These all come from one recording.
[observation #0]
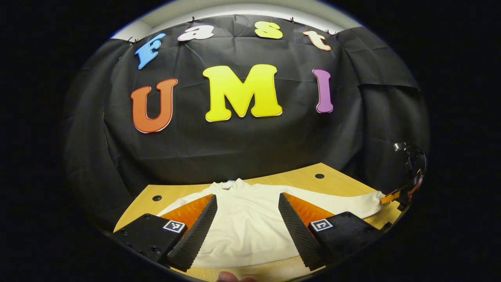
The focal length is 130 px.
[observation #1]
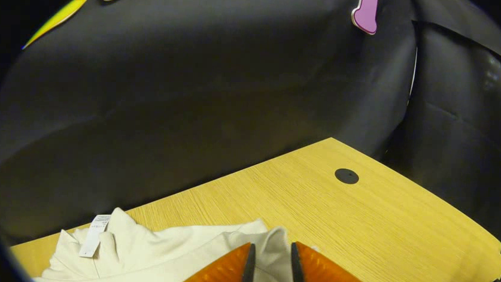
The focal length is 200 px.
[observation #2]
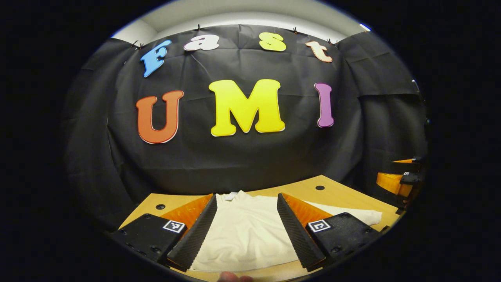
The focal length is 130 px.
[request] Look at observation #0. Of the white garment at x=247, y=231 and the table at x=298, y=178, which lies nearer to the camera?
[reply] The white garment.
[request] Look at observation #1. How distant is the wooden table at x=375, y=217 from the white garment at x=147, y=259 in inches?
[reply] Approximately 13.0 inches.
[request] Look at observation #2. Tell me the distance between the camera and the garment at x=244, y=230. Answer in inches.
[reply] Approximately 11.4 inches.
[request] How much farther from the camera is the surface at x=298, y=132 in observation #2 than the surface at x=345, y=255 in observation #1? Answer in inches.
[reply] 15.8 inches.
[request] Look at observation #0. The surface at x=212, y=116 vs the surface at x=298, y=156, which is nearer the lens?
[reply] The surface at x=212, y=116.
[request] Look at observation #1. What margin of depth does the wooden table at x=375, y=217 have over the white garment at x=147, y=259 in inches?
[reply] Approximately 2.8 inches.
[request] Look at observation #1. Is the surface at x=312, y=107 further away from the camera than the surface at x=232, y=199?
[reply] Yes.
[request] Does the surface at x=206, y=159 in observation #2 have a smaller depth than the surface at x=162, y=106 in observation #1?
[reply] No.
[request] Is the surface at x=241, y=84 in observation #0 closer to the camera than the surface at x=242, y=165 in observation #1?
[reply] No.
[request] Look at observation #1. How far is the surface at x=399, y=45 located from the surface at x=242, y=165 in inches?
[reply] Approximately 25.3 inches.
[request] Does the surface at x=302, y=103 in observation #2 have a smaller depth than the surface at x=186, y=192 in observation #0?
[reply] No.
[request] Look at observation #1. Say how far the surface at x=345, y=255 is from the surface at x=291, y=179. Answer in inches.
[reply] Approximately 7.0 inches.
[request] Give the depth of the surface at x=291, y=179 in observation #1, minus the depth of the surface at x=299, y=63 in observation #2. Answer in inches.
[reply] -8.7 inches.
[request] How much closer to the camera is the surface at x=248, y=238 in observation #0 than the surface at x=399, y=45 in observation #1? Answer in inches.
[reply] 6.8 inches.
